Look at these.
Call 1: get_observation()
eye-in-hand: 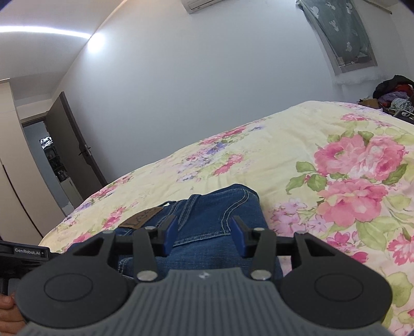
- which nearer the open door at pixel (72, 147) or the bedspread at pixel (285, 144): bedspread
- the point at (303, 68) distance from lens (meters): 1.77
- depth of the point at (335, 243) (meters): 0.20
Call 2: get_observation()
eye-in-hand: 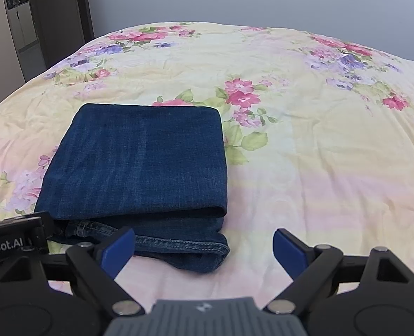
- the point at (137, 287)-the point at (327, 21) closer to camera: point at (137, 287)
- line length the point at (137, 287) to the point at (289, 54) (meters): 0.78
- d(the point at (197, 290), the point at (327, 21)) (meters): 2.16
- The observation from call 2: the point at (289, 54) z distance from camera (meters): 0.76
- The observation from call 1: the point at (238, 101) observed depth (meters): 1.99
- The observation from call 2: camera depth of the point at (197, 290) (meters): 0.26
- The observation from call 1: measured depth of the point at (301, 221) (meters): 0.26
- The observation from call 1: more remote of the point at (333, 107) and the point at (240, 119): point at (240, 119)
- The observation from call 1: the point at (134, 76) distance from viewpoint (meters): 2.03
